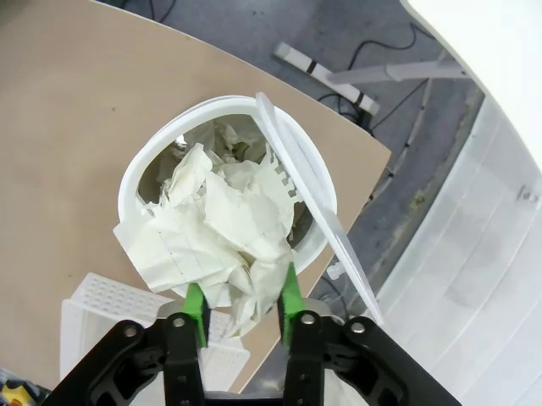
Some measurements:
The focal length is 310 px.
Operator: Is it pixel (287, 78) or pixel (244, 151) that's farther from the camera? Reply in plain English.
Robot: Looking at pixel (287, 78) and pixel (244, 151), the one further back is pixel (287, 78).
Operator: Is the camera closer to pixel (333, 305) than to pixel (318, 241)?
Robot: no
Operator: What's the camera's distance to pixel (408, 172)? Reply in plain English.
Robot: The distance between the lens and pixel (408, 172) is 1407 mm.
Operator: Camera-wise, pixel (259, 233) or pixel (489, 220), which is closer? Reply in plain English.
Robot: Measured from the camera, the closer of pixel (259, 233) and pixel (489, 220) is pixel (259, 233).
